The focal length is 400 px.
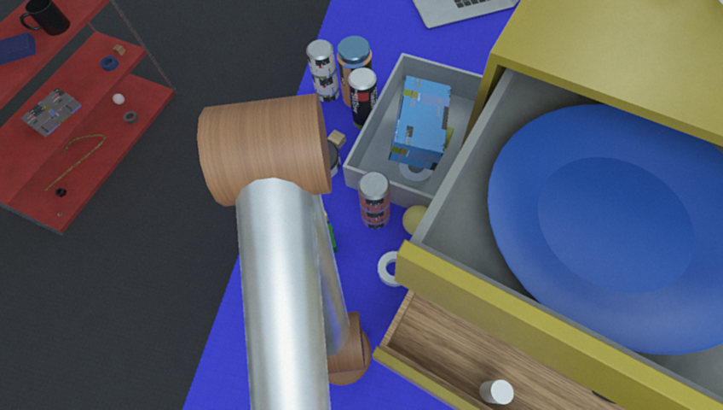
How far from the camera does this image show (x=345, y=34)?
3.221 feet

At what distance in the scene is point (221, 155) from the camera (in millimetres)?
261

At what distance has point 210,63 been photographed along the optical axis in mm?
1830

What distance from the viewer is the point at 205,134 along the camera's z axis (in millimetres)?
262

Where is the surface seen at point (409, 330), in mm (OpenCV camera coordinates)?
(70, 183, 580)

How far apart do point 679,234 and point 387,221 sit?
46.7 centimetres

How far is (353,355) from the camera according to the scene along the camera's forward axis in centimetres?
48.8

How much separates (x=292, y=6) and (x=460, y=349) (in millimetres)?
1891

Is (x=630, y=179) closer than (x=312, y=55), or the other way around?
(x=630, y=179)

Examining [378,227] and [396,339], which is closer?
[396,339]

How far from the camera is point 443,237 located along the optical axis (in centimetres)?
35.7

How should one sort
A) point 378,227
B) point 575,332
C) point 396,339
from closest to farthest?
point 575,332
point 396,339
point 378,227

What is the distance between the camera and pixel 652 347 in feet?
0.954

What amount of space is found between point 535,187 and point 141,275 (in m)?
1.431

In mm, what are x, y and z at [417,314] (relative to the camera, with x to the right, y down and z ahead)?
(82, 162, 589)

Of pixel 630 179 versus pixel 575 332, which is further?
pixel 630 179

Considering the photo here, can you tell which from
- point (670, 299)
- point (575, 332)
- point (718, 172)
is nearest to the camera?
point (575, 332)

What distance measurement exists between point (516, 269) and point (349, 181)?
0.492 m

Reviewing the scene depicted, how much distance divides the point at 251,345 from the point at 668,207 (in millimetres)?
369

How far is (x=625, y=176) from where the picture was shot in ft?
1.211

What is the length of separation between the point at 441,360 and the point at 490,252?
0.904ft

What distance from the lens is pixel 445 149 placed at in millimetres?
823

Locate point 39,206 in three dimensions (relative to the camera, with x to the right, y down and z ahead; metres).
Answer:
(-1.239, 0.005, 1.537)
